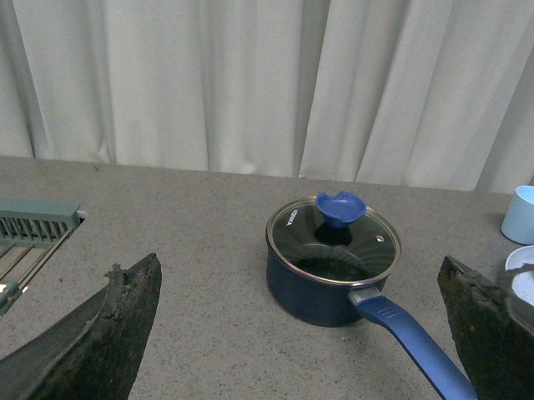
distance, fingertips to the long blue handle = 24cm
the pot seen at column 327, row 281 offset from gripper (L/R) = 6cm to the right
measured depth of the pot = 36cm
